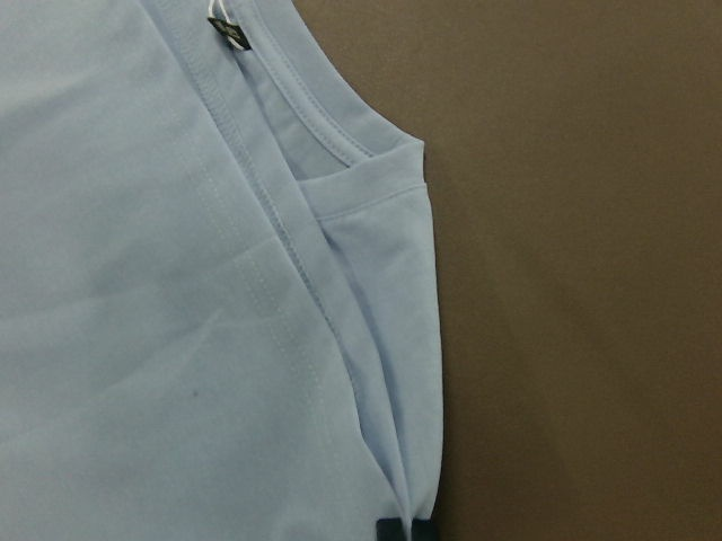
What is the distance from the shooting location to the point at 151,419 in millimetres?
195

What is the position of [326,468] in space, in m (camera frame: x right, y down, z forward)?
(-0.013, 0.070, 0.183)

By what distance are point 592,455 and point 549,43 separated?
0.158 metres

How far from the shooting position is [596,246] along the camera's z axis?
7.56 inches

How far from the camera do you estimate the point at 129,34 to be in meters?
0.230

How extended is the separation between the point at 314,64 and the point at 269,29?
0.088 feet

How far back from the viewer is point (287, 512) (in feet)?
0.598

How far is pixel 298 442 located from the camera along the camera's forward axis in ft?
0.611

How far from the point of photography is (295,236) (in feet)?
0.667

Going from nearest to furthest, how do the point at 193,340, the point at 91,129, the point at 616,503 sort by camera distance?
the point at 616,503, the point at 193,340, the point at 91,129

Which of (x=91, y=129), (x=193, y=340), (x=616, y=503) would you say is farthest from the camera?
(x=91, y=129)

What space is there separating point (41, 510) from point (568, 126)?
0.808 ft

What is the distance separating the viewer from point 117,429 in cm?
19.6

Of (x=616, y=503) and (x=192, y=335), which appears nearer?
(x=616, y=503)

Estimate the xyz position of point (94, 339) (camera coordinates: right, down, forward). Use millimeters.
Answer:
(-105, 28, 204)

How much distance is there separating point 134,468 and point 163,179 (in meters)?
0.113

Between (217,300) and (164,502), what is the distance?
7.5 cm

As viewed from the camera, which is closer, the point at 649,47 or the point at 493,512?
the point at 493,512

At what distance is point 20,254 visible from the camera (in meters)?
0.216

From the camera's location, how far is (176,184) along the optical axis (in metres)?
0.214

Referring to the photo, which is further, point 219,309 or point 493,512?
point 219,309

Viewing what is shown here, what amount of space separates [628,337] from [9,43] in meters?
0.292

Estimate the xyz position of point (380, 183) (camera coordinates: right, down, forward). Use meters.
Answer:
(0.007, -0.034, 0.204)
